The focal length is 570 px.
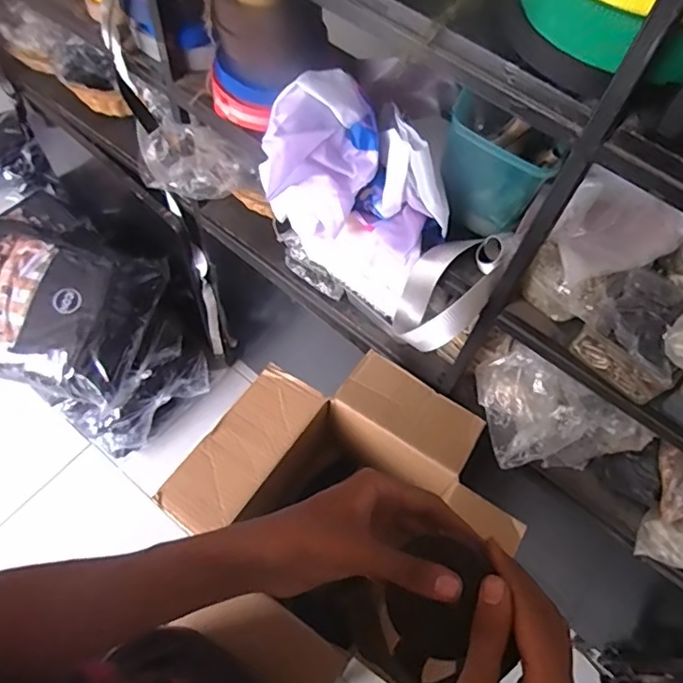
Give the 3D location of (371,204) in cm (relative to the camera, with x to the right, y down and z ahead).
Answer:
(3.9, -17.5, 72.8)

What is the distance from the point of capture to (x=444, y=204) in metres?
0.664

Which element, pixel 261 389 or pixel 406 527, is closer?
pixel 406 527

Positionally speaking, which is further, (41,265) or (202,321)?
(202,321)

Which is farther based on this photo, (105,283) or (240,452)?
(105,283)

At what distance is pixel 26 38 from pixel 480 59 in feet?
3.100

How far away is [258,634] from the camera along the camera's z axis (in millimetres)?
718

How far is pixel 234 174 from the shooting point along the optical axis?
0.918 m

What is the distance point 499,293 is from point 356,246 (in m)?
0.209

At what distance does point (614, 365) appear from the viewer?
625mm

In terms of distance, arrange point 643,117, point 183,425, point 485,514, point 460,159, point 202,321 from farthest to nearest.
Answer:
point 183,425, point 202,321, point 485,514, point 460,159, point 643,117

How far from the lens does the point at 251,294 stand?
4.913 ft

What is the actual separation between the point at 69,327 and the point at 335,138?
0.684m

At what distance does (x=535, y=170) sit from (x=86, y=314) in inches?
33.68

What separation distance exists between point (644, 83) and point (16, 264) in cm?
111.0

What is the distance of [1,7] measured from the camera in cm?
107.0

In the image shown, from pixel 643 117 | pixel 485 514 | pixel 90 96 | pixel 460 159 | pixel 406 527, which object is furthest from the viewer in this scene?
pixel 90 96

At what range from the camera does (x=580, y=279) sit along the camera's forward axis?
0.619 meters

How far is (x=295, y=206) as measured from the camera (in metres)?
0.809

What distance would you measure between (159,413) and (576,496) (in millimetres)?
981

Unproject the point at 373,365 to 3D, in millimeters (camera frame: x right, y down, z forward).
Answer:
(51, 38, 901)

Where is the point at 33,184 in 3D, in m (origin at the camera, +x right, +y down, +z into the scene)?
(-0.914, -0.466, 1.700)

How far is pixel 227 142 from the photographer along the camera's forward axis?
883mm
